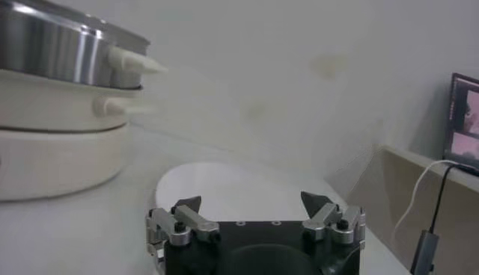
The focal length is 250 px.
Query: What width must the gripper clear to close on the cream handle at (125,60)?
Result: 0.9 inches
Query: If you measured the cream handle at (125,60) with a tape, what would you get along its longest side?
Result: 3.1 inches
